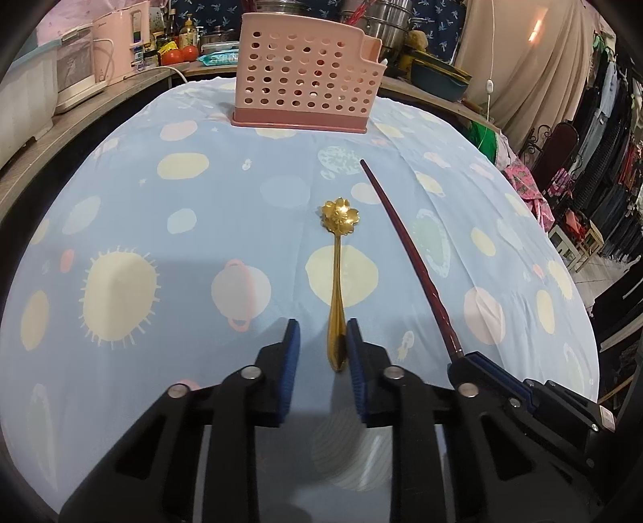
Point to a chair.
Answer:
(563, 141)

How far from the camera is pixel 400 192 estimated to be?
0.223 meters

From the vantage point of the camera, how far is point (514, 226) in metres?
0.247

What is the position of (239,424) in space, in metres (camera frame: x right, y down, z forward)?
(-0.022, 0.044, 0.054)

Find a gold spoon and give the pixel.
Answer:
[336, 277]

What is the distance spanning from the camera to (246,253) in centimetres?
15.0

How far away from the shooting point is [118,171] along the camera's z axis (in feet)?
0.577

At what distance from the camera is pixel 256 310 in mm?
129

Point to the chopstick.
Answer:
[414,257]

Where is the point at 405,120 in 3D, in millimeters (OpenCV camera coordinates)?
(157, -264, 394)

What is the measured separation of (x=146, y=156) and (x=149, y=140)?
1.73 inches

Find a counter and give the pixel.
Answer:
(120, 84)

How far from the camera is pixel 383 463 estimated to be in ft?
0.290

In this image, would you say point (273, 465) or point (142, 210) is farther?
point (142, 210)

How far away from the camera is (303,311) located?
134mm

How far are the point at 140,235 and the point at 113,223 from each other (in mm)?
35

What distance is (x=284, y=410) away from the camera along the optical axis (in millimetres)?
68

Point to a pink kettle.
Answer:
(120, 40)

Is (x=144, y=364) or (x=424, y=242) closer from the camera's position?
(x=144, y=364)

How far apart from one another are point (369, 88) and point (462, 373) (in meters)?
0.322

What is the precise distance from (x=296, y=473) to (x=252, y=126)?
0.321 meters

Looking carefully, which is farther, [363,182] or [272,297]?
[363,182]

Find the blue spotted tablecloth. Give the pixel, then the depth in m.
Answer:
(160, 250), 0.137 m
